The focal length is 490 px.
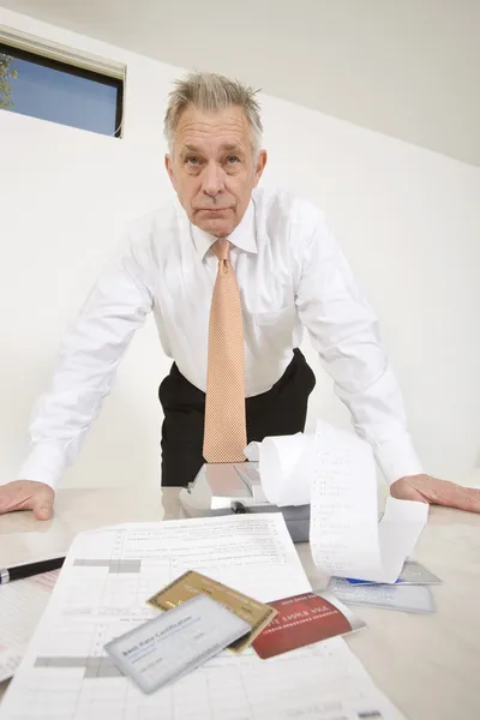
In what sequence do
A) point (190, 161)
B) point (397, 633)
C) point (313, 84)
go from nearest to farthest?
point (397, 633) → point (190, 161) → point (313, 84)

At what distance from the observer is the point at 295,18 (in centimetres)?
204

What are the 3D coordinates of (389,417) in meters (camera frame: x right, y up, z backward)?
(0.32, -0.12, -1.06)

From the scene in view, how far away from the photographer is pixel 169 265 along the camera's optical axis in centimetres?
123

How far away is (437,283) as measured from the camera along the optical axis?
3309 mm

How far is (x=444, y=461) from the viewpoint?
11.0 feet

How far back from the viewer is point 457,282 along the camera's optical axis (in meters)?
3.41

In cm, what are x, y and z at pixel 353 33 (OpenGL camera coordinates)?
(50, 144, -214)

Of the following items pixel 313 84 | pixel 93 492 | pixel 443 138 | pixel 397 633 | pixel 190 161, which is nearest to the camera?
pixel 397 633

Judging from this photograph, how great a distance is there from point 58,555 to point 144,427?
1.69 metres

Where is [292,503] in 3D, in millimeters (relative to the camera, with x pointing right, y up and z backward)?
(71, -195, -662)

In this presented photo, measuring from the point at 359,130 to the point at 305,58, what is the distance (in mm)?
790

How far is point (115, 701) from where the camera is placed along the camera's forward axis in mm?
333

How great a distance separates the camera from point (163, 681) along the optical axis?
35 cm

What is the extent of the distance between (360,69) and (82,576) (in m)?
2.61

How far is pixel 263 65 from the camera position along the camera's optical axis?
2354 mm

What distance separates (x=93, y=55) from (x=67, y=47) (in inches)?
4.3

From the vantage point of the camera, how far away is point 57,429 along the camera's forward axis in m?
1.05

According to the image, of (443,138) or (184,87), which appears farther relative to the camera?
(443,138)

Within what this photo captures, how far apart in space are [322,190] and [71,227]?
147 cm

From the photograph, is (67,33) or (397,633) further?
(67,33)

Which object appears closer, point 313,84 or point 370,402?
point 370,402

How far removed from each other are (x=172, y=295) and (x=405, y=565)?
0.86 metres
